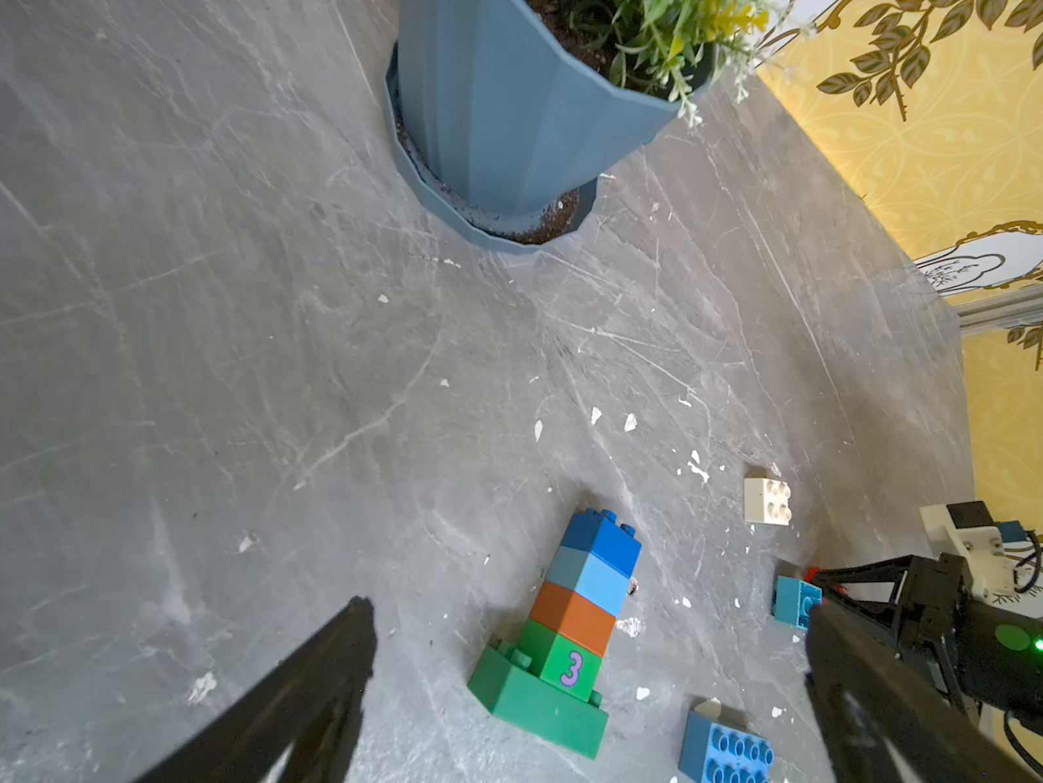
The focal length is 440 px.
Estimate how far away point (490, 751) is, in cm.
21.3
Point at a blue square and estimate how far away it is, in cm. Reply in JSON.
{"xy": [595, 534], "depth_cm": 23.6}
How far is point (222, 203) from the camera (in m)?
0.19
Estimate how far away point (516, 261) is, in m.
0.27
